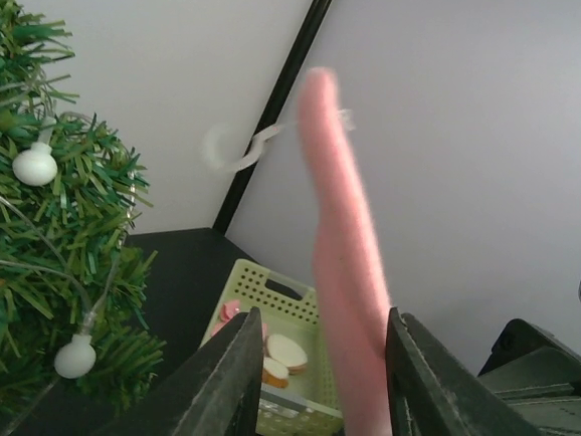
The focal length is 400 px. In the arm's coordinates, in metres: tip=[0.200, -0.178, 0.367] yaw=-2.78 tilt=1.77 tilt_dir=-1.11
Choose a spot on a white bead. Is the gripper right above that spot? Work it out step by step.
White bead: at (74, 360)
Where the gripper would land: (326, 334)
Error right in the image ≈ -0.078 m
Error up in the image ≈ 0.064 m (measured in the arm's xy plane; from this camera angle, the point appears below the landing spot)
Image right, in the arm's axes = (cos(yaw), sin(yaw)) = (cos(-2.78), sin(-2.78)) = (-0.935, -0.354)
Image up, in the arm's axes = (-sin(yaw), cos(yaw)) = (0.354, -0.935)
Move = error right × image right + error up × image up = -0.078 × (-0.935, -0.354) + 0.064 × (0.354, -0.935) = (0.096, -0.032) m
Goal = tip + move = (0.200, -0.178) + (0.096, -0.032) = (0.296, -0.210) m
Length of the move = √(0.096² + (-0.032)²) = 0.101 m
Lined up (within 0.02 m)? 0.101 ≥ 0.02, so no
